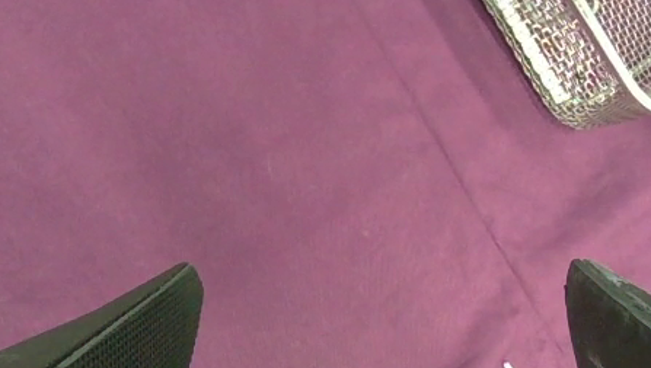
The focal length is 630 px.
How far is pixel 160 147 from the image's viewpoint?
287 millimetres

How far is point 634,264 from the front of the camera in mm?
361

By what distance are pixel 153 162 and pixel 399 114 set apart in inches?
4.95

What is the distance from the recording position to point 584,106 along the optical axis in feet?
1.085

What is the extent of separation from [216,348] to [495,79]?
210 millimetres

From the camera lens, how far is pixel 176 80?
0.969ft

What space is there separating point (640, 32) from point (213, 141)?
289mm

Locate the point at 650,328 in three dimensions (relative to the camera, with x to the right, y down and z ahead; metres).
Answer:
(0.052, 0.023, 0.096)

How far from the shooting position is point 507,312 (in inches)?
12.85

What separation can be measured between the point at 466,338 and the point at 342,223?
8.8cm

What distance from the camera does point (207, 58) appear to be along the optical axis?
30.2cm

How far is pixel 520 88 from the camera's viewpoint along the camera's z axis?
359 millimetres

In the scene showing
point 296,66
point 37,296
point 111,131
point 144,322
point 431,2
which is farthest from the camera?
point 431,2

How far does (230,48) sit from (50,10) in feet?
0.256

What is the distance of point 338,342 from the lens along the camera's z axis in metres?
0.295

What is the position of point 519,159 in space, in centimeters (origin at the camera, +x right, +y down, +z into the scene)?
(11.0, -1.4, 34.8)

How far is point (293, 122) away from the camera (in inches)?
12.18

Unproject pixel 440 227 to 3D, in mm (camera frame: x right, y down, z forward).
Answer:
(60, 23, 324)

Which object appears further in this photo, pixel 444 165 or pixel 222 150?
pixel 444 165

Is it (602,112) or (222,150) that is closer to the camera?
(222,150)

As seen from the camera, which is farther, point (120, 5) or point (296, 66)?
point (296, 66)

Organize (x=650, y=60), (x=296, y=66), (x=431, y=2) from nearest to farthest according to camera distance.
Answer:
(x=296, y=66) → (x=431, y=2) → (x=650, y=60)
